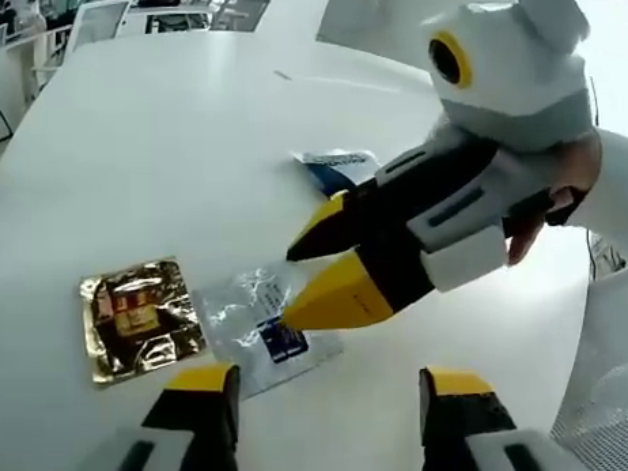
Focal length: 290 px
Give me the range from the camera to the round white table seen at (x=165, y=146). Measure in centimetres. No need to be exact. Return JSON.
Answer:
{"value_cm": 23}
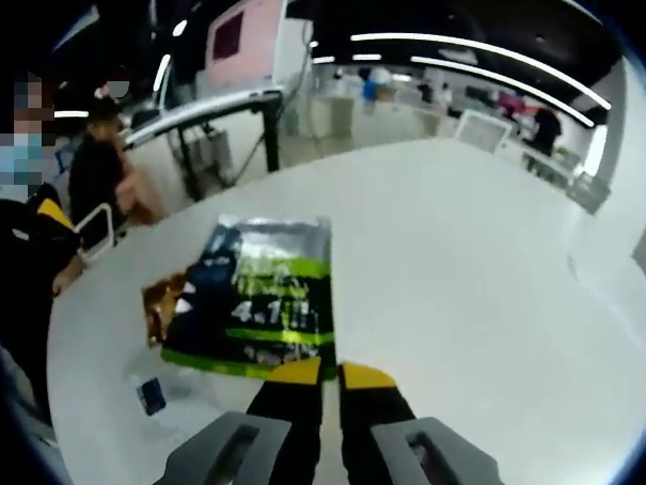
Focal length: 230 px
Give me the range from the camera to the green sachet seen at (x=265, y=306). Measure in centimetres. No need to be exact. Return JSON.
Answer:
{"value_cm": 15}
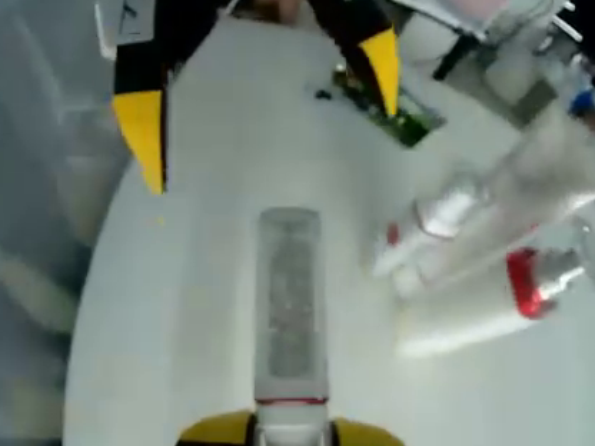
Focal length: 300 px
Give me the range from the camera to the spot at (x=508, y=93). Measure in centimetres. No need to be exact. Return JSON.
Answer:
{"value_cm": 248}
